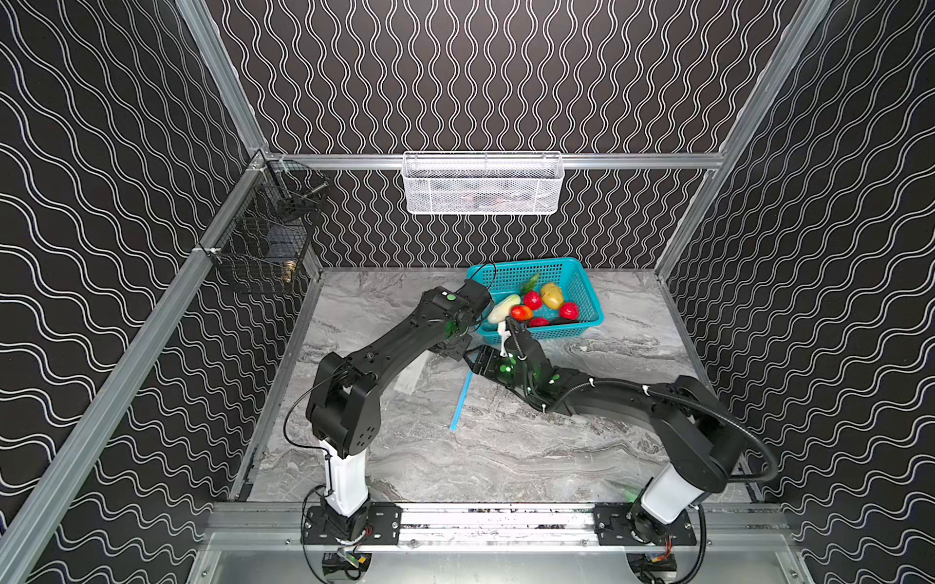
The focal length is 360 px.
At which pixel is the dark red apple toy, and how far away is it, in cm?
(533, 301), 107.9 cm
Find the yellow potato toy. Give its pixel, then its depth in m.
(551, 295), 1.103 m
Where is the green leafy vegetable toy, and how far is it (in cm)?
(529, 286), 111.6 cm
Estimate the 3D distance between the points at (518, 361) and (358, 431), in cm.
31.5
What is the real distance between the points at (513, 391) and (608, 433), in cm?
31.6
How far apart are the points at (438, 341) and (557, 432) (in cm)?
46.1
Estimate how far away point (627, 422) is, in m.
0.550
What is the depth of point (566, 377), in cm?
66.3
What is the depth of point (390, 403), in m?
0.933
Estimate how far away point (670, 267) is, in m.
1.224
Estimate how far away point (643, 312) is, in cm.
112.8
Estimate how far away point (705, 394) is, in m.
0.493
